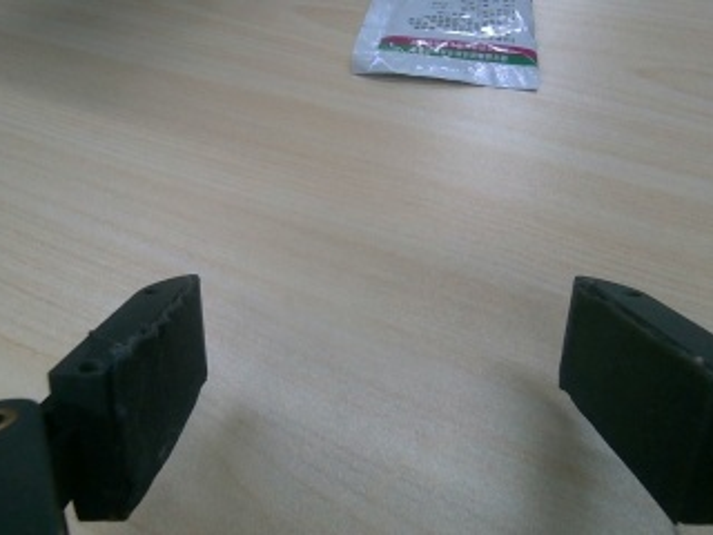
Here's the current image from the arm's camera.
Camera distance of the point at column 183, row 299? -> It's roughly 8.2 centimeters from the lens.
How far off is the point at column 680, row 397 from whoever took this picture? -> The depth is 6.7 centimeters.
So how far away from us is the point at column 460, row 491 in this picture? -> Somewhere near 10.0 centimeters.
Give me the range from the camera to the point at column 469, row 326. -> I'd say 12.2 centimeters.
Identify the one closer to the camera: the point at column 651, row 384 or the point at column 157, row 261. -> The point at column 651, row 384, it seems.
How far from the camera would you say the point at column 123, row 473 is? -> That's 6.3 centimeters.
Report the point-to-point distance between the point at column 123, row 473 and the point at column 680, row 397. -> It's about 7.6 centimeters.
